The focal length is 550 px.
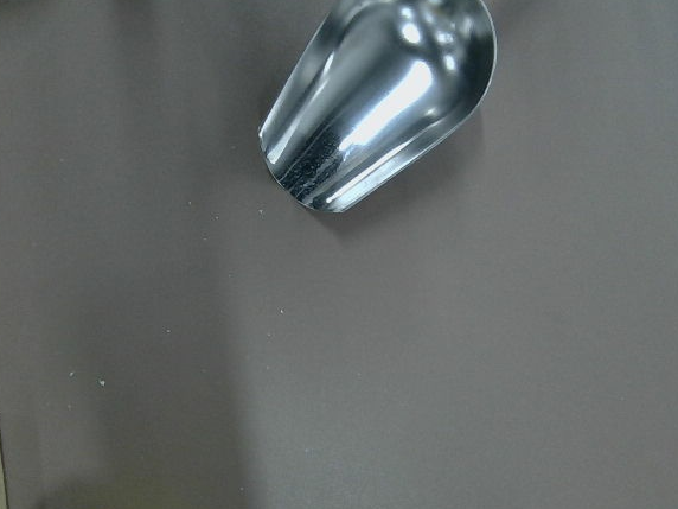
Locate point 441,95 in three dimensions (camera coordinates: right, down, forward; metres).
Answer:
(0.058, -0.090, 0.313)

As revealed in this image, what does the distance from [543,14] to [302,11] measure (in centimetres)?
15.0

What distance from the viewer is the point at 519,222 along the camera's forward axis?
0.344 meters

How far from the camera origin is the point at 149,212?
0.336 meters

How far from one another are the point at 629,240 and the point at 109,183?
1.067 ft

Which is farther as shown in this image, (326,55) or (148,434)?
(148,434)

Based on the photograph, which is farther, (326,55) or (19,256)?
(19,256)

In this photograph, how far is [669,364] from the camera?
0.347m

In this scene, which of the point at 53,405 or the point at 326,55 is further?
the point at 53,405

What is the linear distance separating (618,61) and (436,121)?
0.429 feet

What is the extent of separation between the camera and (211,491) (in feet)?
1.105

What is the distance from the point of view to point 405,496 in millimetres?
341

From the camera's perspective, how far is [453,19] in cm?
31.0

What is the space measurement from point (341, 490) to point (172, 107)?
25.9 centimetres

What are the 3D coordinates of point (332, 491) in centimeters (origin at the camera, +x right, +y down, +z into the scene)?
(-0.4, 14.7, 33.9)

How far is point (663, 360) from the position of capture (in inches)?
13.67

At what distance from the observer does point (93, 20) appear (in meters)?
0.335
